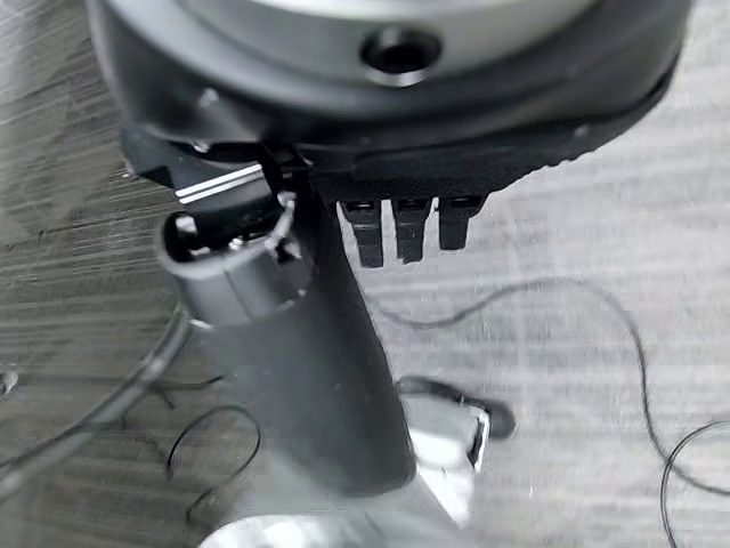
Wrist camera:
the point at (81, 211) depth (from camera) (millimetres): 987
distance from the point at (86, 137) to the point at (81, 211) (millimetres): 253
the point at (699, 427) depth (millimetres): 482
